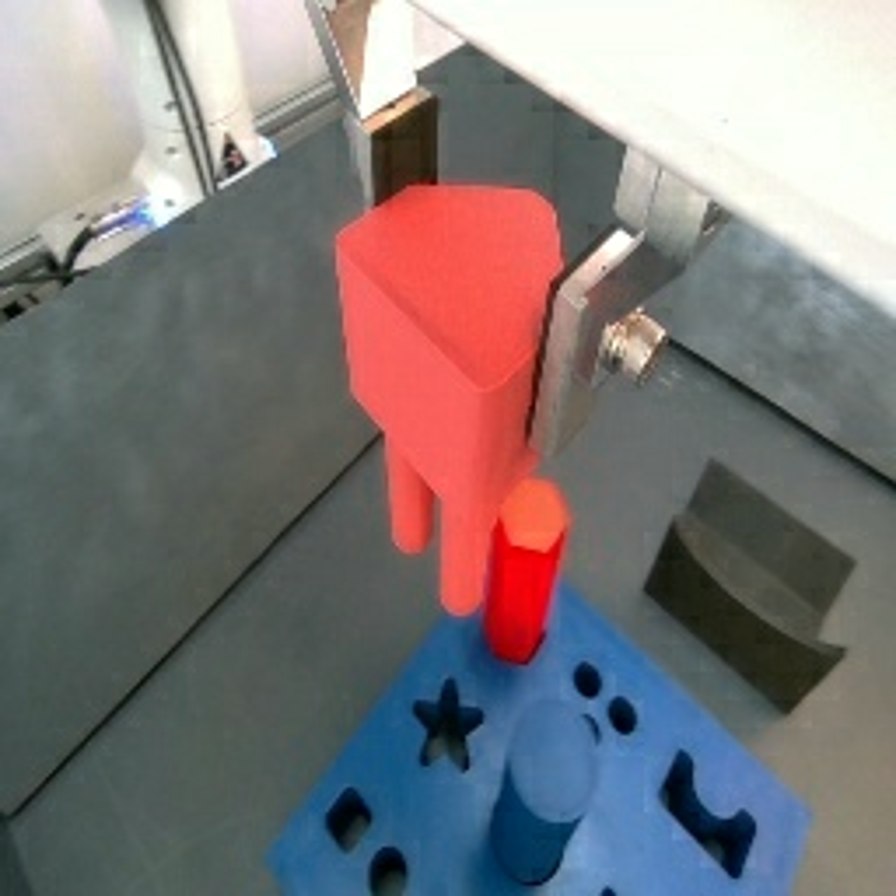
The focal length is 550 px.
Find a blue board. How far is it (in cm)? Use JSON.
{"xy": [680, 803], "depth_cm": 35.1}
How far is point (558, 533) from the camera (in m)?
0.299
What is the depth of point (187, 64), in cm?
50.7
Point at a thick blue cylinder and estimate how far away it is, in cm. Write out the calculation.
Position in the image: (551, 757)
Opposite edges: (504, 782), (589, 804)
Size in the image = sqrt((589 - 504)**2 + (804 - 782)**2) = 88 px
Real size ~ 3.6 cm
Depth = focal length * real size / size in the image = 550 * 3.6 / 88 = 22.5 cm
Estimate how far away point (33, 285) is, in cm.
65.2
